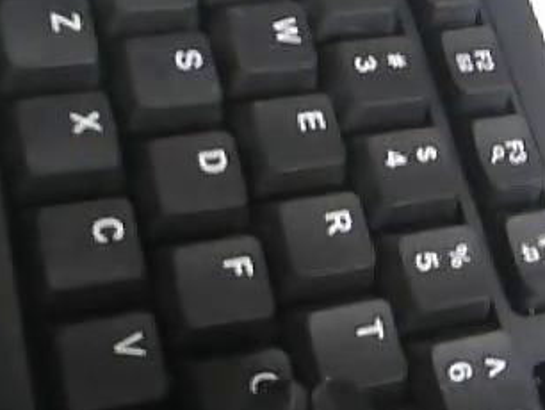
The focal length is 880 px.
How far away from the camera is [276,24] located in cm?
15.8

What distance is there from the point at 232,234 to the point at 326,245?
1.6cm

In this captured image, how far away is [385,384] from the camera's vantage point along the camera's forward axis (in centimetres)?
13.6

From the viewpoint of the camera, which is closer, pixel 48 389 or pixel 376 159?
pixel 48 389

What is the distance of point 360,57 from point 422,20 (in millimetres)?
17

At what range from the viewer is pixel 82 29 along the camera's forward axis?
14.9 centimetres

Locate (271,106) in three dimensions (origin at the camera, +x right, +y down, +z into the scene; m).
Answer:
(0.000, -0.017, 0.151)

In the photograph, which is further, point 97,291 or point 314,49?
point 314,49

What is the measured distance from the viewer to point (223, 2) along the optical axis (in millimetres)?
160

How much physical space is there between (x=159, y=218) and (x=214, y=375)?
0.087 feet

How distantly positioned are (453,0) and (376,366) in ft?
0.240

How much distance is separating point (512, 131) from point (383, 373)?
5.2 centimetres

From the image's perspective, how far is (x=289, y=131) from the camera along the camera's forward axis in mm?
150

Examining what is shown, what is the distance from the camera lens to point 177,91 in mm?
148

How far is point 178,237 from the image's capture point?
0.141 metres

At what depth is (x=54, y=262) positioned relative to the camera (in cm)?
13.2

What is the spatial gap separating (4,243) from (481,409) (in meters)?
0.078

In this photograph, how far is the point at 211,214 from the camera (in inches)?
5.56

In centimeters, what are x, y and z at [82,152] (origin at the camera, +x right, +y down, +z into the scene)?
(-3.0, -0.8, 14.1)

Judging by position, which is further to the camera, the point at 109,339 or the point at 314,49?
the point at 314,49

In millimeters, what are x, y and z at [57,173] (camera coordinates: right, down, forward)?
(-33, -5, 138)
